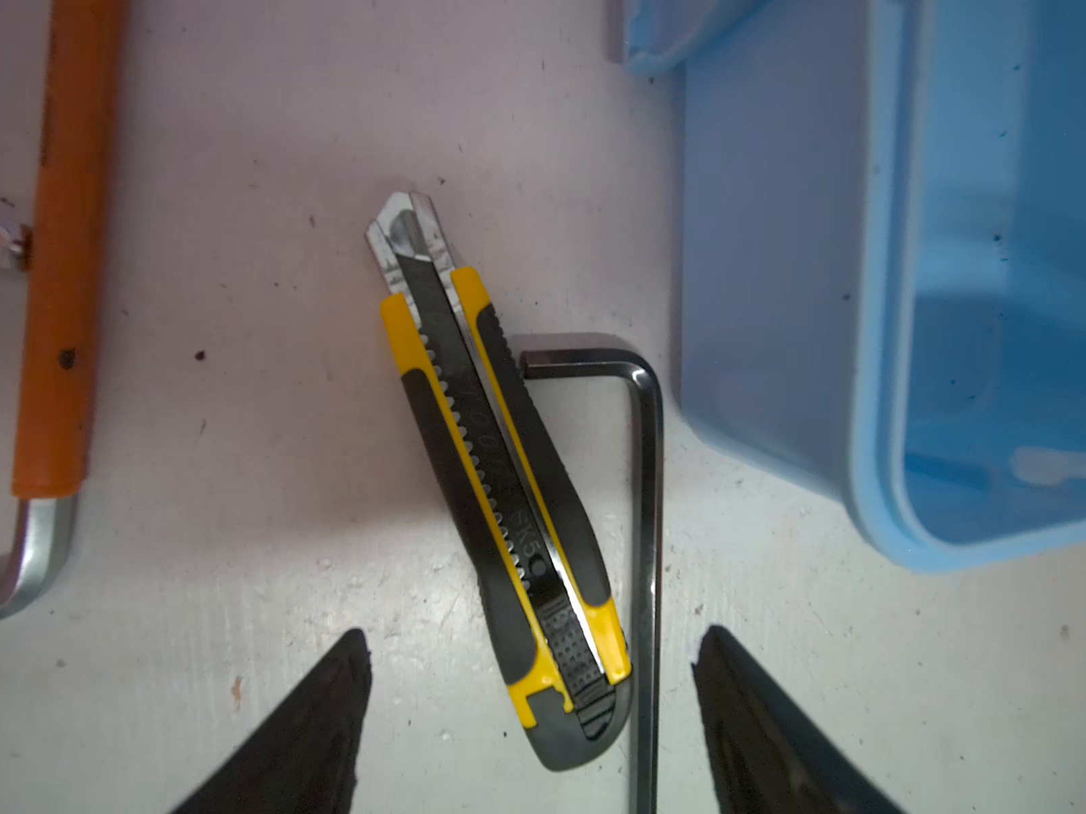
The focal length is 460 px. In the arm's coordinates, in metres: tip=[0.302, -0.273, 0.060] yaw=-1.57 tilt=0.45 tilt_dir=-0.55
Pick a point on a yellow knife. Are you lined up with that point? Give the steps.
Yellow knife: pixel (495, 479)
Where the gripper would land: (494, 583)
Gap right in the image ~ 0.002 m
Gap up in the image ~ 0.027 m
Image right, in the arm's axes = (cos(yaw), sin(yaw)) = (cos(-1.57), sin(-1.57)) = (0.001, -1.000)
Image up, in the arm's axes = (-sin(yaw), cos(yaw)) = (1.000, 0.001)
Move = gap right * image right + gap up * image up = 0.002 * (0.001, -1.000) + 0.027 * (1.000, 0.001) = (0.027, -0.002) m
Goal = tip + move = (0.302, -0.273) + (0.027, -0.002) = (0.329, -0.275) m
Distance to move = sqrt(0.027**2 + (-0.002)**2) = 0.027 m
Lined up (within 0.02 m)? 0.027 >= 0.02, so no
